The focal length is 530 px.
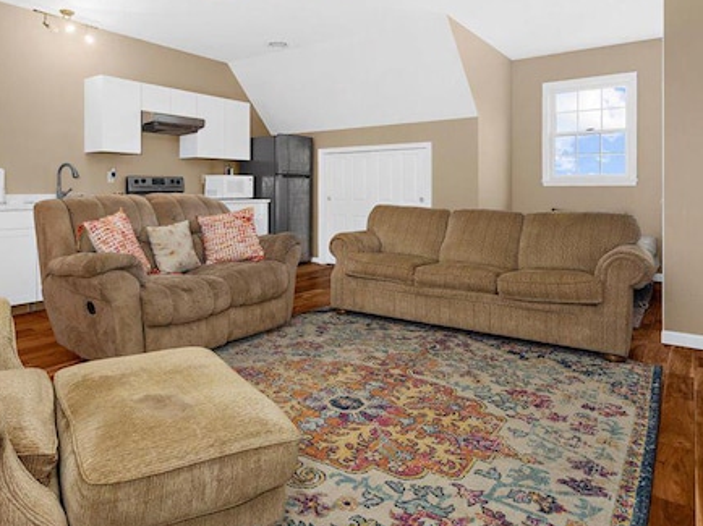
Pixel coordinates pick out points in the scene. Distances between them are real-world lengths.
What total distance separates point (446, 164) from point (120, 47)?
3875 mm

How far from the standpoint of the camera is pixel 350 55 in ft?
19.1

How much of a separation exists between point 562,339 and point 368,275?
54.5 inches

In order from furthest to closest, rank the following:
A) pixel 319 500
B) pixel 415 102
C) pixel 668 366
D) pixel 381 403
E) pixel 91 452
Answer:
pixel 415 102
pixel 668 366
pixel 381 403
pixel 319 500
pixel 91 452

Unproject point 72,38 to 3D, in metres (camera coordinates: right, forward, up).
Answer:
(-2.71, 4.68, 2.18)

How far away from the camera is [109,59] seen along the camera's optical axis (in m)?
5.04

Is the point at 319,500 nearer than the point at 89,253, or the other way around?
the point at 319,500

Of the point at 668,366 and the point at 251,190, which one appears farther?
the point at 251,190

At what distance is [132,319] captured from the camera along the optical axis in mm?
2775

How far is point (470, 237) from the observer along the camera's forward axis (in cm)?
417

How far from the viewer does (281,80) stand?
21.2ft

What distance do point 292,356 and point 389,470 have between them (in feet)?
4.25

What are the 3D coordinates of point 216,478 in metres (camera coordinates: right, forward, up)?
(-0.33, 1.29, -0.51)

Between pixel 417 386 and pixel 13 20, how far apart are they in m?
4.52

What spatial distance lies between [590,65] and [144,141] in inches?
206

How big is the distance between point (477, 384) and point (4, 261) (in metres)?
3.66

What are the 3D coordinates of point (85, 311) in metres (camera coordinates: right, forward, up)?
(-1.52, 2.90, -0.27)

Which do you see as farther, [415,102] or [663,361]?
[415,102]

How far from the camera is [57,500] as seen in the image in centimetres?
113

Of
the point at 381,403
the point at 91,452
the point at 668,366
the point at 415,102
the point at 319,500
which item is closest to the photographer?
the point at 91,452

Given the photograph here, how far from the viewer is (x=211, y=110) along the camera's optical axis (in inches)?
235

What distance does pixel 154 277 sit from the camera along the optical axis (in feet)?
10.1

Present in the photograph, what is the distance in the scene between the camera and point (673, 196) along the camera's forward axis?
3617 mm
